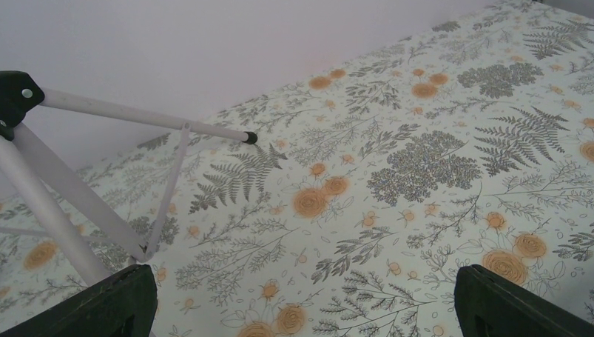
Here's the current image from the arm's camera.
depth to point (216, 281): 14.1 inches
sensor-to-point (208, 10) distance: 18.2 inches
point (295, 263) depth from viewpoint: 14.1 inches
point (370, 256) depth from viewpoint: 13.7 inches
